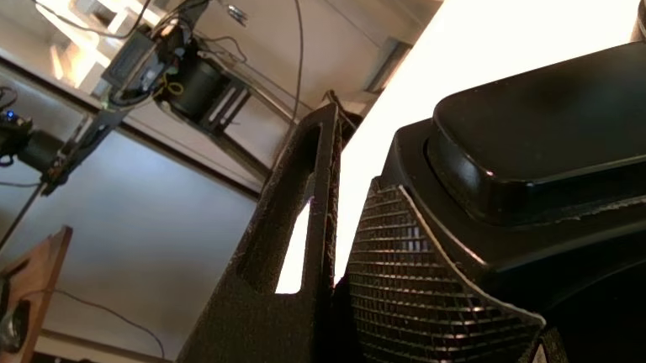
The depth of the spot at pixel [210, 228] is 173.4 centimeters.
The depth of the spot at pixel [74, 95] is 142.1 centimeters.
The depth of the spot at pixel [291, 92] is 156.3 centimeters.
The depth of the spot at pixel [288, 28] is 148.5 centimeters.
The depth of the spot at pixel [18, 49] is 147.8 centimeters.
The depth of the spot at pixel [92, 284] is 161.1 centimeters.
